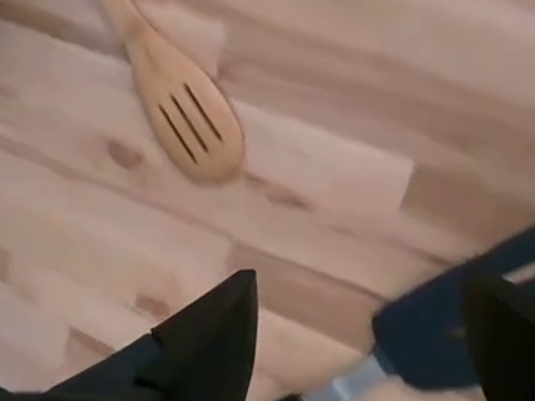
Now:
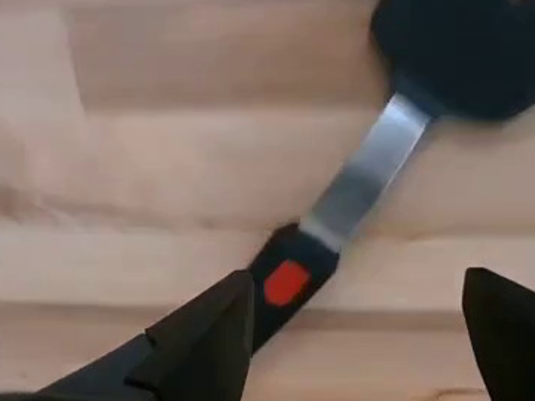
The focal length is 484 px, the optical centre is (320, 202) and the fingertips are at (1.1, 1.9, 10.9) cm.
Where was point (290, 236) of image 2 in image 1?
[294, 400]
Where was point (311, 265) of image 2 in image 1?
out of view
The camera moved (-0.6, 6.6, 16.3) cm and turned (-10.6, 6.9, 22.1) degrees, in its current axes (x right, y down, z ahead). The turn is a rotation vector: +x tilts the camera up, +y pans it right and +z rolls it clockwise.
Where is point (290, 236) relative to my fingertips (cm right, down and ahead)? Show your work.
In image 1: (294, 400)
Lens distortion: small
Without the rotation = (294, 400) rotated by (10.6, -6.9, -22.1) degrees = (296, 311)
Disparity in y = 311 - 236 = 75 px
Pixels from centre = 311 - 202 = 109 px
Depth = (focal length * move down - pixels from centre * move ahead) / disparity = (484 * 6.6 - 109 * 16.3) / 75 = (3194.4 - 1776.7) / 75 = 1417.7 / 75 = 18.9 cm
Right of the camera = (x - centre x) * depth / focal length = (290 - 320) * 18.9 / 484 = -1.2 cm
Down from the camera = (y - centre y) * depth / focal length = (236 - 202) * 18.9 / 484 = 1.3 cm
From the fingertips = (right, down, depth) - fingertips = (-1.2, 1.3, 18.9) - (1.1, 1.9, 10.9) = (-2.3, -0.6, 8.0) cm
Would the fingertips close on that exact spot? no
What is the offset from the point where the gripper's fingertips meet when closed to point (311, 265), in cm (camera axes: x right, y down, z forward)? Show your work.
In image 1: out of view, so can't triangulate
Depth by eye ~ 18.2 cm
Right of the camera = (x - centre x) * depth / focal length = (311 - 320) * 18.2 / 484 = -0.3 cm
Down from the camera = (y - centre y) * depth / focal length = (265 - 202) * 18.2 / 484 = 2.4 cm
From the fingertips = (right, down, depth) - fingertips = (-0.3, 2.4, 18.2) - (1.1, 1.9, 10.9) = (-1.4, 0.5, 7.3) cm
Would the fingertips close on that exact spot? no
